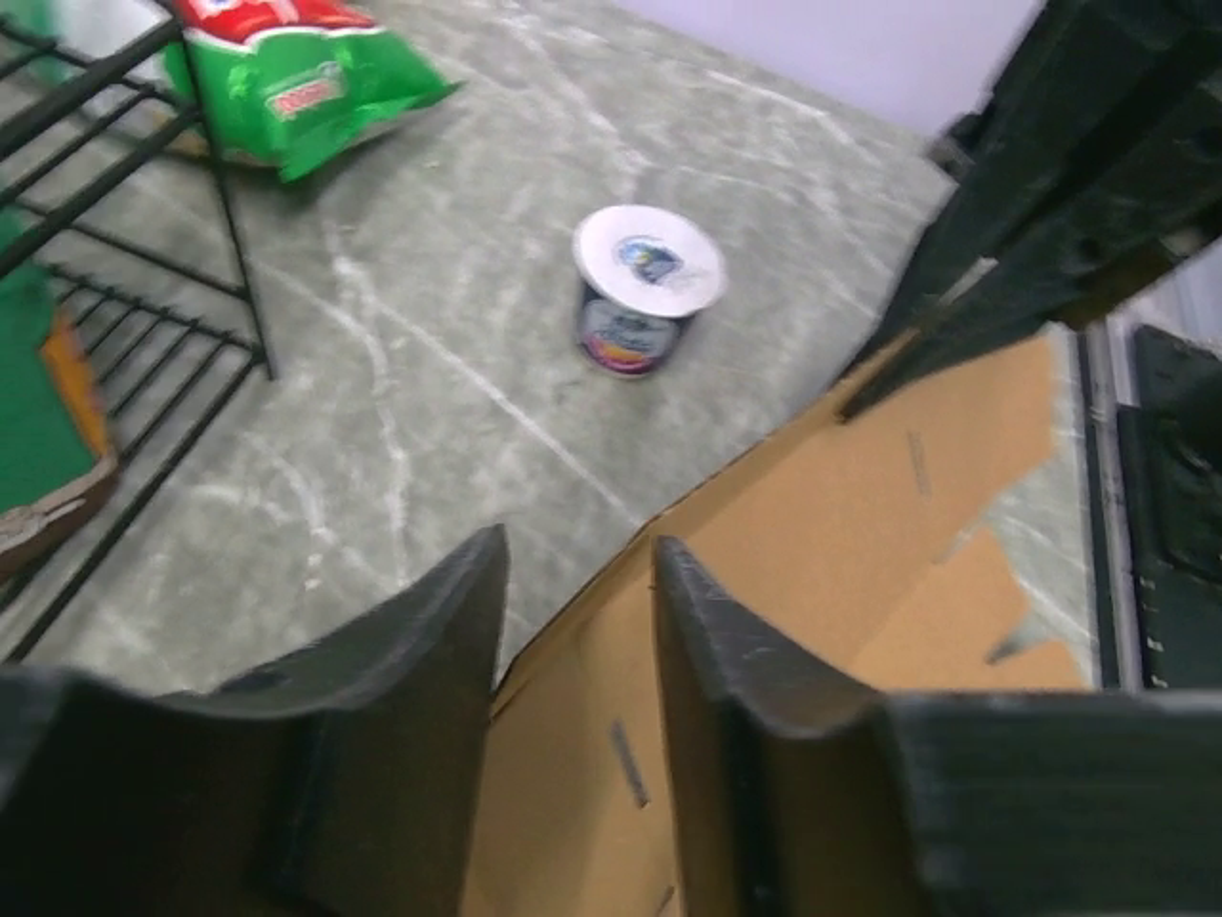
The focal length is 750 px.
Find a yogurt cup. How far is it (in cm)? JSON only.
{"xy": [652, 268], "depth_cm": 35.4}
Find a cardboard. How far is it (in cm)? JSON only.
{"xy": [829, 530], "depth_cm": 24.3}
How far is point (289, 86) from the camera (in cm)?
32.8
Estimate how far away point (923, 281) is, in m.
0.207
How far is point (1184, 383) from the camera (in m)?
0.498
